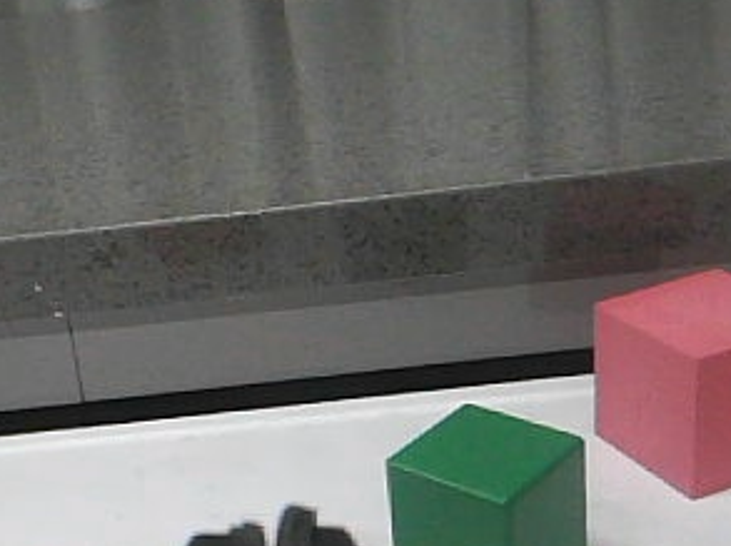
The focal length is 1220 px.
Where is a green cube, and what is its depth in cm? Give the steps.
Pixel: (490, 487)
Opposite edges: (392, 513), (585, 513)
Size in pixels = 585 − 392 = 193 px
Actual size ≈ 6.5 cm
Depth = focal length × actual size ÷ size in pixels = 1220 × 6.5 ÷ 193 = 41.1 cm
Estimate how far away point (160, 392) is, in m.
0.571
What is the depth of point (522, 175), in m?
0.524
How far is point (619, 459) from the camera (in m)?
0.489
